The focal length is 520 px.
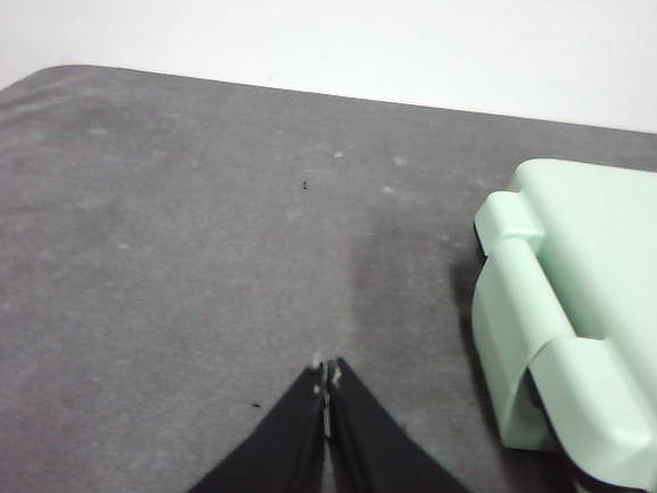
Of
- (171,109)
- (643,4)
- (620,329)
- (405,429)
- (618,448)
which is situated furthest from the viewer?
(643,4)

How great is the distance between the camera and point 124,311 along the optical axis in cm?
29.5

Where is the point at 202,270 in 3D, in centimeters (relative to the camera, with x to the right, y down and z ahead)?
(-8.2, 1.5, 33.7)

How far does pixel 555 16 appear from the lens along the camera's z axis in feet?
2.07

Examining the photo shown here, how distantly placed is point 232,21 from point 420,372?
52.6cm

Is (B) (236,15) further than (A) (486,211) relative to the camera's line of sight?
Yes

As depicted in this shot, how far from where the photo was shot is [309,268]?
351 mm

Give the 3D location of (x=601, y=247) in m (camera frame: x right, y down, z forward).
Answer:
(0.128, 0.000, 0.246)

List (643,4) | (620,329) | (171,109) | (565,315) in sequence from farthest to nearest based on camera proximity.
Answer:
(643,4), (171,109), (565,315), (620,329)

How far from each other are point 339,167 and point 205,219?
0.520 feet

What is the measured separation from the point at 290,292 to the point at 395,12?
450mm

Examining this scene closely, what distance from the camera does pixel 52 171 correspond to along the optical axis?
421 millimetres

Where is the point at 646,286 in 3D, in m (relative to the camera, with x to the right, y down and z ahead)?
(0.134, 0.017, 0.220)

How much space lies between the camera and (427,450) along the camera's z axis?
0.24 metres

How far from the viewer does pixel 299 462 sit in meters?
0.08

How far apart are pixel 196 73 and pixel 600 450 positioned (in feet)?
2.11

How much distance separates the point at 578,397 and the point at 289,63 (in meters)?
0.58

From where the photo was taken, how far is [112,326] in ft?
0.93

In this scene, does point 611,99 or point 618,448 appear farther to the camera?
point 611,99

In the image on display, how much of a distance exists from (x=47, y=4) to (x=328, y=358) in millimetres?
604

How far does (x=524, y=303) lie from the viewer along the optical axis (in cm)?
23.3

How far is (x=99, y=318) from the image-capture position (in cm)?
28.8

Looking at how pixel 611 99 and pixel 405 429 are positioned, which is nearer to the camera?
pixel 405 429
